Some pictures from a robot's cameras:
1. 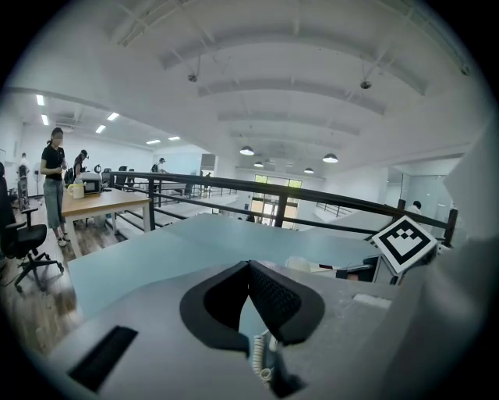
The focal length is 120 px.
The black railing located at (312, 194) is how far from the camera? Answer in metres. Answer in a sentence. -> It's about 0.77 m away.
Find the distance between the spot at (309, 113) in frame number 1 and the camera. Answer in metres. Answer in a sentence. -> The camera is 3.13 m from the spot at (309, 113) in frame number 1.
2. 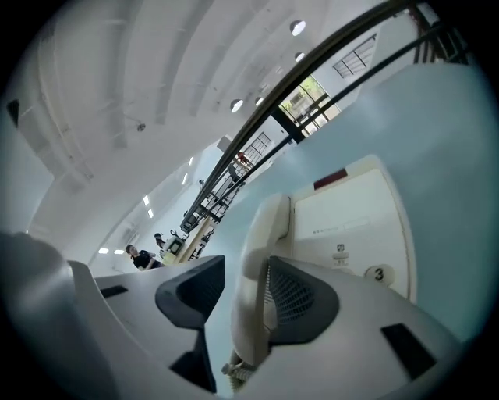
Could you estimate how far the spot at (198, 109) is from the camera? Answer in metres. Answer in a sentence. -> I'd say 3.78 m.
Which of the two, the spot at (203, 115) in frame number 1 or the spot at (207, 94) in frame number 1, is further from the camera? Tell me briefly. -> Looks like the spot at (203, 115) in frame number 1.
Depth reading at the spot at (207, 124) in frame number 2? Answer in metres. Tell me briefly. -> 4.36 m, roughly.
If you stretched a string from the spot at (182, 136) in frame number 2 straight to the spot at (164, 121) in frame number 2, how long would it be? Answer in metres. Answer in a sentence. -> That's roughly 0.78 m.
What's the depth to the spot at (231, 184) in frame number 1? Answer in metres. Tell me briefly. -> Maybe 0.89 m.
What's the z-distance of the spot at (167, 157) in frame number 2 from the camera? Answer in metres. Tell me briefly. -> Depth: 3.09 m.
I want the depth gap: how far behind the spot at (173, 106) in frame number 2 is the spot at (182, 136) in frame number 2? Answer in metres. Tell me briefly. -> Close to 0.77 m.
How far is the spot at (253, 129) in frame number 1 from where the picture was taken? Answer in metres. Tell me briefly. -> Roughly 4.76 m from the viewpoint.
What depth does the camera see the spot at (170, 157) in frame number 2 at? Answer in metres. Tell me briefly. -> Estimated at 3.16 m.
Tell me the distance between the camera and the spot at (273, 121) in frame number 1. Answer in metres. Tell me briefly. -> 3.84 m, roughly.
